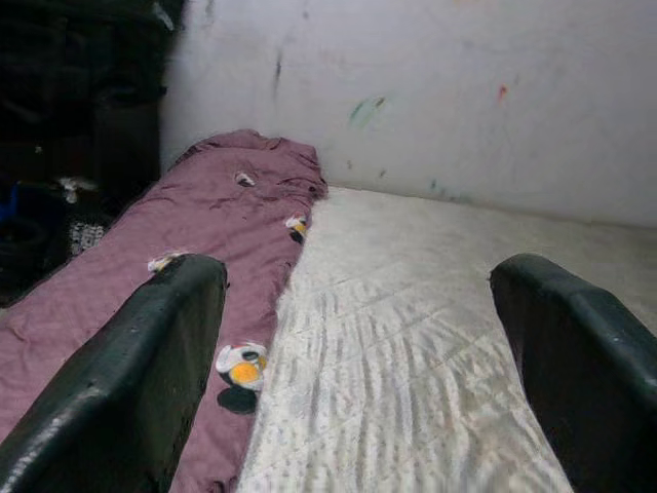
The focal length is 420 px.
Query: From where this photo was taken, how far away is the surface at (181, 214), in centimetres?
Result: 102.6 cm
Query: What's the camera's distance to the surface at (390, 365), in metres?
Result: 0.681 m
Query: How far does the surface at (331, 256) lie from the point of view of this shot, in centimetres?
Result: 98.7 cm
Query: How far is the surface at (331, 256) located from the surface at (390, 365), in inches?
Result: 14.2 in
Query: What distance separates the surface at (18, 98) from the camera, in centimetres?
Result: 100.9 cm
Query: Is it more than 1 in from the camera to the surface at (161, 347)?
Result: Yes
